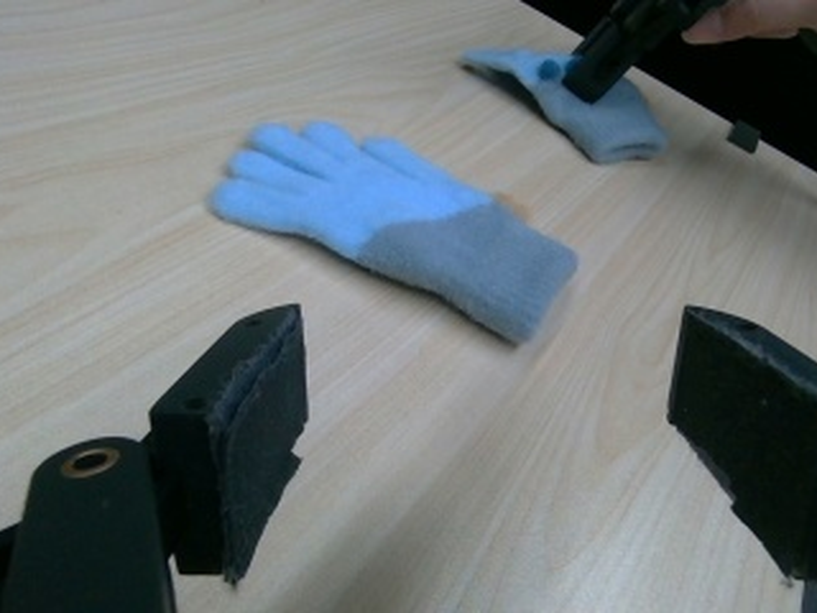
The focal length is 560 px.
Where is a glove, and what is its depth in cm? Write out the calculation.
Pixel: (348, 195)
Opposite edges: (242, 151), (560, 285)
Apparent span = √((560 − 242)² + (285 − 151)²) = 345 px
Physical span ≈ 13.0 cm
Distance from the camera = focal length × physical span / apparent span = 560 × 13.0 / 345 = 21.1 cm
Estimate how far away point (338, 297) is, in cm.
18.5
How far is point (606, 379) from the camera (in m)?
0.198
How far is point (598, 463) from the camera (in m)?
0.172
